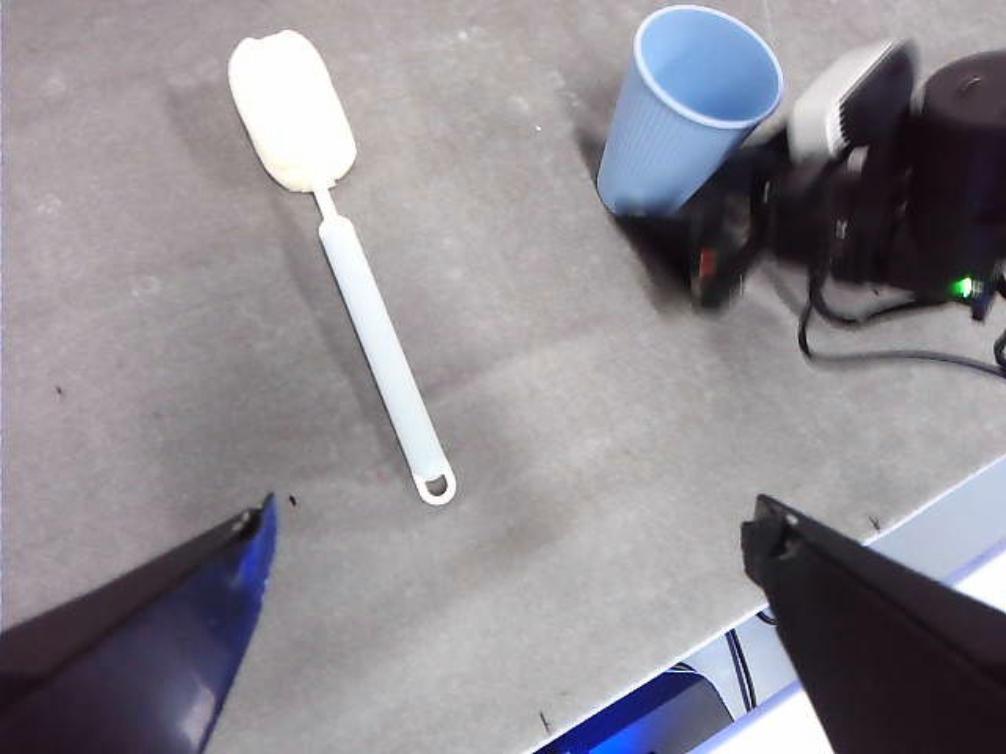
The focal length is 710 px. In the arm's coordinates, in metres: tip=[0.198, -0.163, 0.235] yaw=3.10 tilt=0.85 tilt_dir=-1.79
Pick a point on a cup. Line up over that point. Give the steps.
Cup: pixel (684, 117)
Going straight down, the gripper lands at: (420, 659)
Error right in the image ≈ 0.112 m
Error up in the image ≈ 0.249 m
Image right, in the arm's axes = (cos(yaw), sin(yaw)) = (cos(3.10), sin(3.10)) = (-0.999, 0.042)
Image up, in the arm's axes = (-sin(yaw), cos(yaw)) = (-0.042, -0.999)
Move = error right × image right + error up × image up = 0.112 × (-0.999, 0.042) + 0.249 × (-0.042, -0.999) = (-0.122, -0.244) m
New position = tip + move = (0.198, -0.163) + (-0.122, -0.244) = (0.076, -0.407) m
Length of the move = √((-0.122)² + (-0.244)²) = 0.273 m
Lined up already (within 0.02 m)? 0.273 ≥ 0.02, so no
